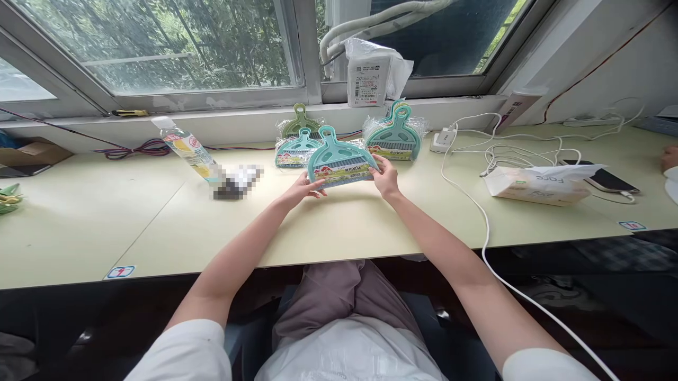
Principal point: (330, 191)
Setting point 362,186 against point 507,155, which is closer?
point 362,186

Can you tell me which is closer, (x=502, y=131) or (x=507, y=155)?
(x=507, y=155)

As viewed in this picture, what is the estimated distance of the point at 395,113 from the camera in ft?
1.432

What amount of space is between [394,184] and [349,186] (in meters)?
0.121

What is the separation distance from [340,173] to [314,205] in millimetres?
118

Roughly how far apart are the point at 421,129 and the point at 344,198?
35.1 centimetres

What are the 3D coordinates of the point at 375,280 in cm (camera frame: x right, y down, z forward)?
(12.1, 31.7, 45.0)

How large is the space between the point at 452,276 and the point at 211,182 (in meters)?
0.604

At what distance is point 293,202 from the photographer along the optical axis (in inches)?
13.78

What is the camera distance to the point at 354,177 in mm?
408

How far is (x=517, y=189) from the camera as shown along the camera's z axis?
385mm

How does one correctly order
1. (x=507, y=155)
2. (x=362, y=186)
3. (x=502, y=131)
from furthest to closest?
(x=502, y=131), (x=507, y=155), (x=362, y=186)

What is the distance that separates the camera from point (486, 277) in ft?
0.801

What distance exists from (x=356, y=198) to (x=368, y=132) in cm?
29.7

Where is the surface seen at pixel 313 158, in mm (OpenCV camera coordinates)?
(-38, -106, 412)

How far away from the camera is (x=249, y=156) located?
59.3 centimetres

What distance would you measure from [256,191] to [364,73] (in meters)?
0.555

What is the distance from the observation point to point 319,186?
398 mm

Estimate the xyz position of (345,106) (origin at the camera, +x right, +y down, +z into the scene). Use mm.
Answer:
(56, -401, 598)

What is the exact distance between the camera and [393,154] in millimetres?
533

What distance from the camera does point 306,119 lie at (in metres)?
0.581

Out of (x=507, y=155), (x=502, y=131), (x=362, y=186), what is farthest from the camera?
(x=502, y=131)

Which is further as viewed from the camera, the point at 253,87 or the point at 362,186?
the point at 253,87
